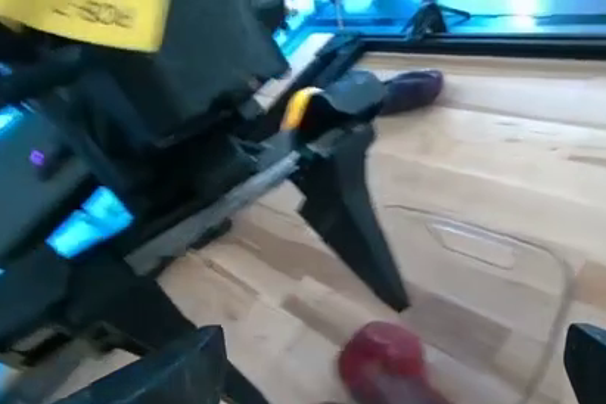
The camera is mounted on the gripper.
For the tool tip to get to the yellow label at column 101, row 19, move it eight centimetres to the left, seven centimetres up and five centimetres forward.
